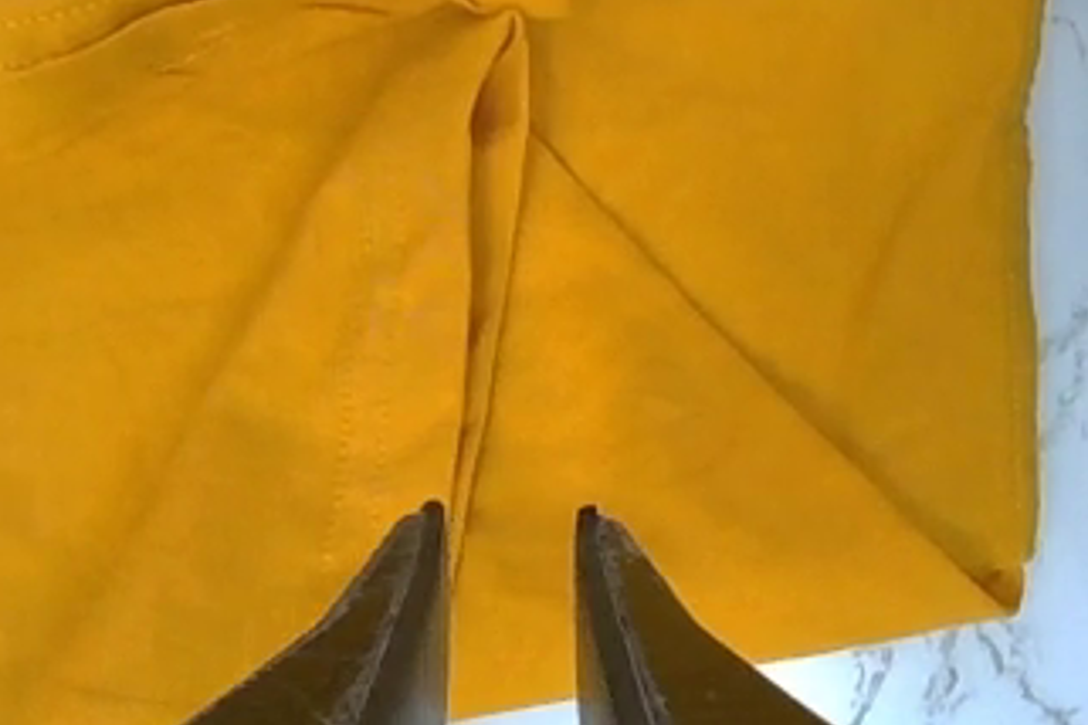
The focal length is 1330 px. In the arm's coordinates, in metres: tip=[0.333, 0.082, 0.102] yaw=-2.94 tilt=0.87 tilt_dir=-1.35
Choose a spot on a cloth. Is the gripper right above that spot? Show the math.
Cloth: at (144, 69)
Where the gripper would land: (523, 482)
Offset right in the picture: about -0.063 m
Offset up in the picture: about 0.071 m
Picture right, in the arm's axes = (cos(yaw), sin(yaw)) = (cos(-2.94), sin(-2.94)) = (-0.980, -0.200)
Picture up, in the arm's axes = (-sin(yaw), cos(yaw)) = (0.200, -0.980)
Move = offset right * picture right + offset up * picture up = -0.063 * (-0.980, -0.200) + 0.071 * (0.200, -0.980) = (0.076, -0.057) m
Goal = tip + move = (0.333, 0.082) + (0.076, -0.057) = (0.409, 0.025) m
Distance to move = sqrt(0.076^2 + (-0.057)^2) = 0.095 m
Lined up (within 0.02 m)? 0.095 >= 0.02, so no
